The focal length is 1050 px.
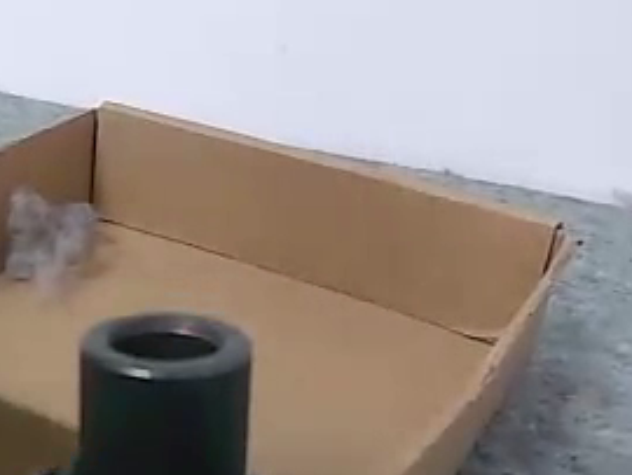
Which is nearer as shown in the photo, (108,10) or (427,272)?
(427,272)

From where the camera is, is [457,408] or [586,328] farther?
[586,328]

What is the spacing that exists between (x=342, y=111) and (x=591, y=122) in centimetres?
9.7

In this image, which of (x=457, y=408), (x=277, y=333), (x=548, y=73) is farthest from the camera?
(x=548, y=73)

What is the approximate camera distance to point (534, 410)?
28.1 cm

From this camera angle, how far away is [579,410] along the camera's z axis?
28.4 cm

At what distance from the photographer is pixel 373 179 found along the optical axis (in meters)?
0.309

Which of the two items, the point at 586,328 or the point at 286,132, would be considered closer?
the point at 586,328

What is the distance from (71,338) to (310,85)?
0.192 meters

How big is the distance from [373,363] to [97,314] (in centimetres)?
7.9

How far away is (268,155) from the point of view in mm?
319

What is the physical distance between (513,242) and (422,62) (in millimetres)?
144

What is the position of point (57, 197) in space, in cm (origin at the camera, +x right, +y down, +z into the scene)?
(-8.2, -1.3, 32.8)

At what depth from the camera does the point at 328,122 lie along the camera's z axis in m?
0.446

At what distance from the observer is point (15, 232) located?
12.15 inches

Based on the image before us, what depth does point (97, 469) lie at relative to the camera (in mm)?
112

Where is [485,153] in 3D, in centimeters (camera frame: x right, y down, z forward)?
(6.7, -3.3, 43.0)

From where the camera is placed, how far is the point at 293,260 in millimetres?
330

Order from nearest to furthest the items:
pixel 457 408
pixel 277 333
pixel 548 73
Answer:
1. pixel 457 408
2. pixel 277 333
3. pixel 548 73

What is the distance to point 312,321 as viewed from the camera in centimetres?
30.7

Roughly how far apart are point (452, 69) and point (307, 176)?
0.127 m

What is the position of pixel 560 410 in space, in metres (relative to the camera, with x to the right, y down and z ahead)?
(0.064, 0.046, 0.283)

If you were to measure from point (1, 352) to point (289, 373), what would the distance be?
0.077 metres
